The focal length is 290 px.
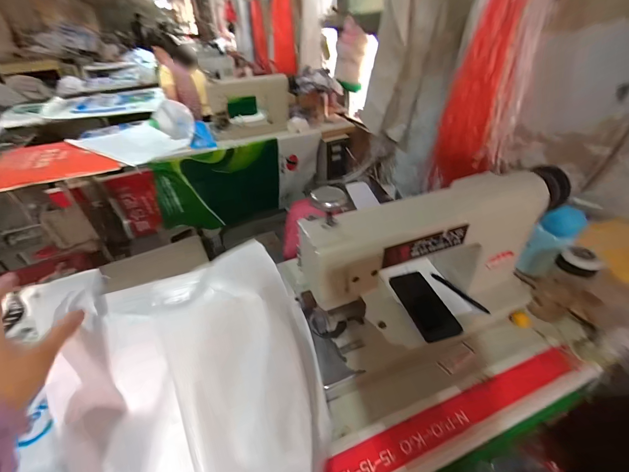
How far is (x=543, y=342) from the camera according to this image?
597 millimetres

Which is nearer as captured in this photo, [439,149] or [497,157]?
[497,157]

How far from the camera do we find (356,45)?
2.083 metres

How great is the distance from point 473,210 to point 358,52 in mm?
1945

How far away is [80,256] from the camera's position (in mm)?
1572

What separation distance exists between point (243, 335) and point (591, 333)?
0.684 meters

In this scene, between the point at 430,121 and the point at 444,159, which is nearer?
the point at 444,159

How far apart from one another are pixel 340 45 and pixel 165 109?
4.480 ft

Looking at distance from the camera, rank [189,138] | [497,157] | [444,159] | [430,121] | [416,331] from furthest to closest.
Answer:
[189,138]
[430,121]
[444,159]
[497,157]
[416,331]

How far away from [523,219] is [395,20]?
1.274m

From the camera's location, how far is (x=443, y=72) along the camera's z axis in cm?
127.0

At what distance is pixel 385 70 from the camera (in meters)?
1.538

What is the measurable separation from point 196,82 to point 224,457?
2.625 m

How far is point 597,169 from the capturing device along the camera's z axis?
0.899 m

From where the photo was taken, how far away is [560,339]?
0.599 m

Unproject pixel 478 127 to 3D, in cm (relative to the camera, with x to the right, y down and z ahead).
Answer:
(57.6, -38.1, 102.6)

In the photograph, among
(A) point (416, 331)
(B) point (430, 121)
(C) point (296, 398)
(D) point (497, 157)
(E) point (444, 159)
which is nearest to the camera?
(C) point (296, 398)

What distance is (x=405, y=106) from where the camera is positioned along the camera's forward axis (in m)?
1.522

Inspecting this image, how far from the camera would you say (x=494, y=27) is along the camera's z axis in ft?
2.939

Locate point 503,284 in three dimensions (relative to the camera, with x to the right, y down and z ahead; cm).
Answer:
(41.7, 10.7, 64.3)

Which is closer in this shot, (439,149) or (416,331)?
(416,331)

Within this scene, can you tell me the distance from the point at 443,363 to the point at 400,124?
4.469ft

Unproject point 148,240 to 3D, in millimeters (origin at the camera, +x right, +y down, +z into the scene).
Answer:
(-1295, 38, 2268)
